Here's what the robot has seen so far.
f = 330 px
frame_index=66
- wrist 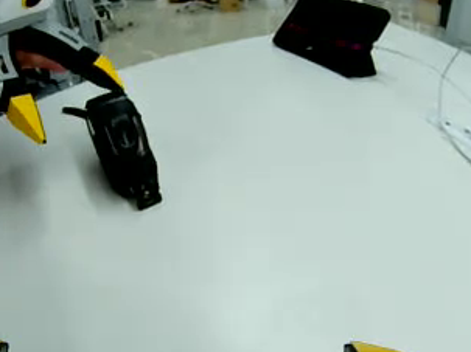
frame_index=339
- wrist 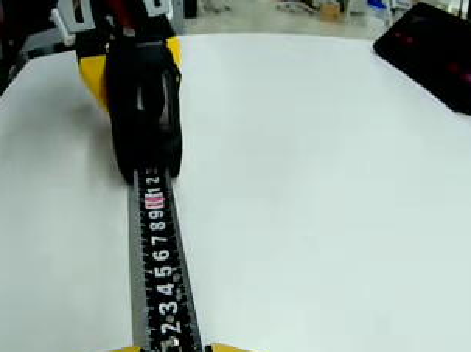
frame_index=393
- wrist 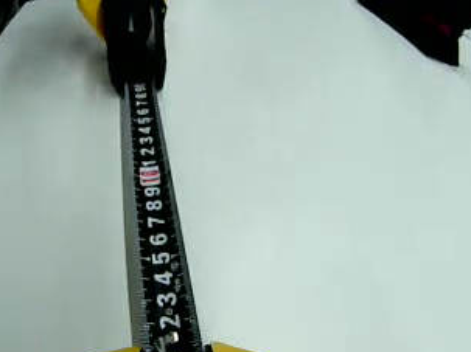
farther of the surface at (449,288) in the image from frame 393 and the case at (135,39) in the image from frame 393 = case at (135,39) in the image from frame 393
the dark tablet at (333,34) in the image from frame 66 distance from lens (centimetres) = 55.6
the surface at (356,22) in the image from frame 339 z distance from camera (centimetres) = 372.2
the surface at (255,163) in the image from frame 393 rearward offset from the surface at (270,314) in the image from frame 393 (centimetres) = 6.0
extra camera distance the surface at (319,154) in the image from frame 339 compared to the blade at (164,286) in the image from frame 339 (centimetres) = 11.0
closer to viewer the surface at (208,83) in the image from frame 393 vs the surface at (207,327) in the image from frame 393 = surface at (207,327) in the image from frame 393
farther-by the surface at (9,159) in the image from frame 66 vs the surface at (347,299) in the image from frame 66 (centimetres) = 14.5
